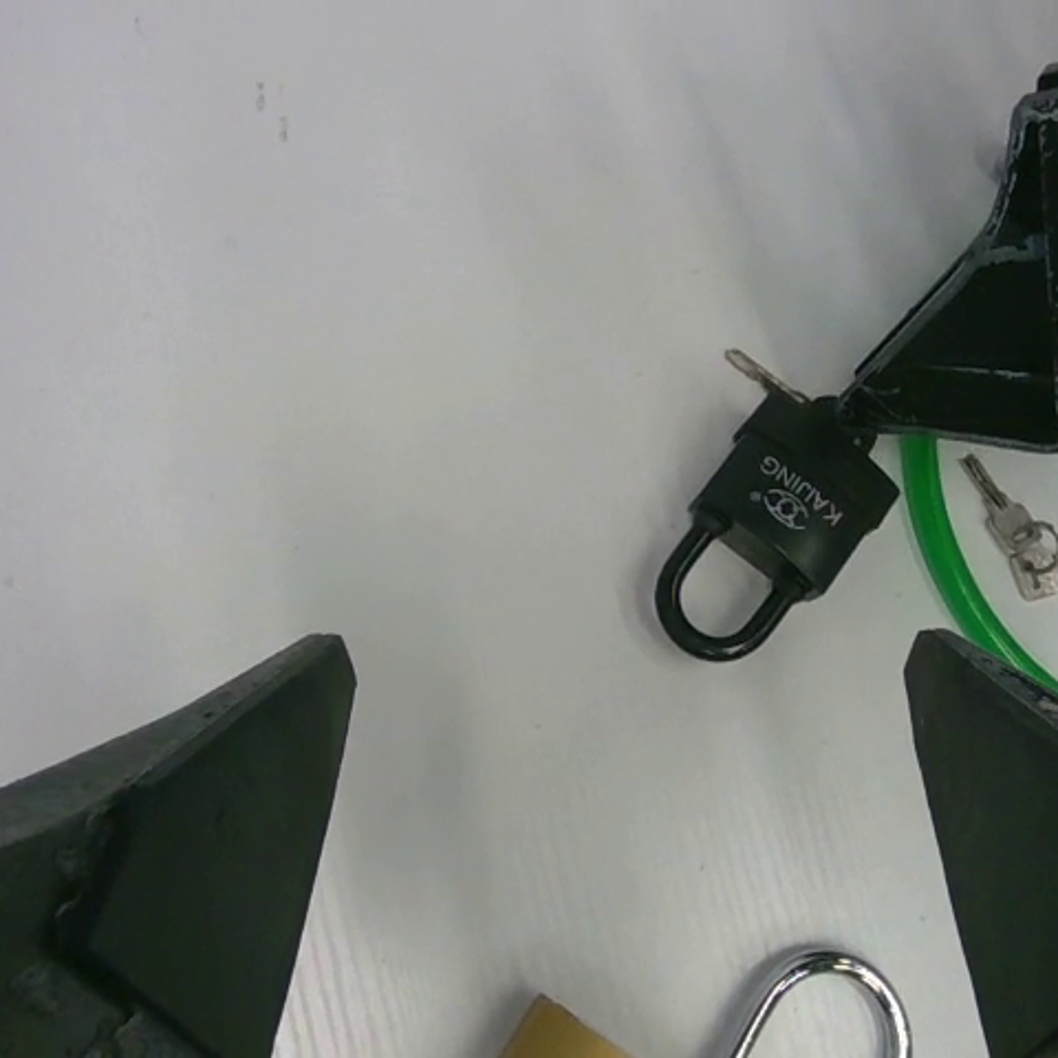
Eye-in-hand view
Longest side of the black lock at pixel (801, 494) — how long (inches)?
=> I'd say 3.6 inches.
